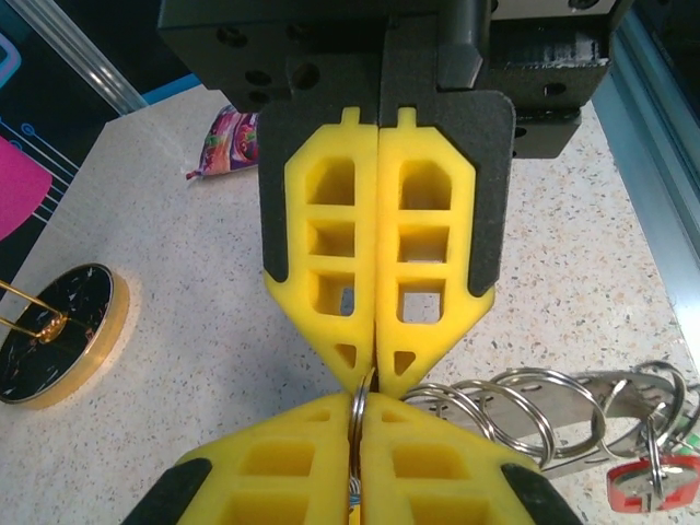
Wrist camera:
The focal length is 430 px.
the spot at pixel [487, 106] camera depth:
8.1 cm
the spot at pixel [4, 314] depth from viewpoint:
52.5 cm
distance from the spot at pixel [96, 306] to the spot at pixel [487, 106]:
44.4 cm
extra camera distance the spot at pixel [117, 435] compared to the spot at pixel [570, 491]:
13.7 cm
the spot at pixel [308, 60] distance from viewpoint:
9.2 cm
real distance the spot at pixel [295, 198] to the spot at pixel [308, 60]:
3.0 cm
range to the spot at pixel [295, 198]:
9.1 cm
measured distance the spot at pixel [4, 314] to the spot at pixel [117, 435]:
31.0 cm
